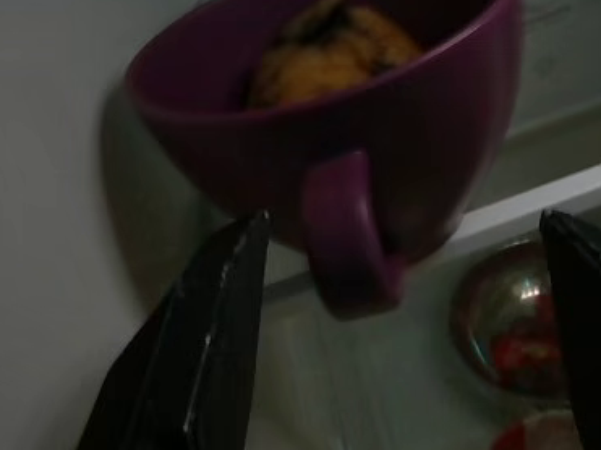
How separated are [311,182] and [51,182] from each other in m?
0.052

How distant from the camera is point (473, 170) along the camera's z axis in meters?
0.148

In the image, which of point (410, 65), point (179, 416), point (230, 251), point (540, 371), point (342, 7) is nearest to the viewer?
point (179, 416)

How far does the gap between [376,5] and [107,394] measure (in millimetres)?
158

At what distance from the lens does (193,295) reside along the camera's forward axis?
86 mm

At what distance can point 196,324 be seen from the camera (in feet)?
0.268

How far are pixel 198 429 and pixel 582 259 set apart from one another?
53mm

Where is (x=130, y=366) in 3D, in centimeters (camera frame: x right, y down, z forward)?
(-1.9, 1.6, 7.8)

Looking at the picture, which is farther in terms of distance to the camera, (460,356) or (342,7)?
(460,356)

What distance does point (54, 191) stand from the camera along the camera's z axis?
134 millimetres

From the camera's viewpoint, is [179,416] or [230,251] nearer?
[179,416]

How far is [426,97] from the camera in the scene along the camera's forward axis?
123mm

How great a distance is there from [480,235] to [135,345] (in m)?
0.122

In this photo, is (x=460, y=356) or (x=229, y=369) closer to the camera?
(x=229, y=369)

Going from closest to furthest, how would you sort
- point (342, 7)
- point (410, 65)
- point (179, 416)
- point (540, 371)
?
point (179, 416)
point (410, 65)
point (342, 7)
point (540, 371)

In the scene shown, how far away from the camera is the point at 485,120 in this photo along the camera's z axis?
13.8 centimetres

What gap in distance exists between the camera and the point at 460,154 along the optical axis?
0.457ft

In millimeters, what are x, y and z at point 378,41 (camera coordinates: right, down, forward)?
(21, -49, 169)

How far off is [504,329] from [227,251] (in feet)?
1.576

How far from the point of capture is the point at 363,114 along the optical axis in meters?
0.122

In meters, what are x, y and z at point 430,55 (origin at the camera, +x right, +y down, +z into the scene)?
(0.024, -0.032, 0.119)

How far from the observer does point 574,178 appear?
183 mm

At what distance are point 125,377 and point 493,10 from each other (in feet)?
0.320
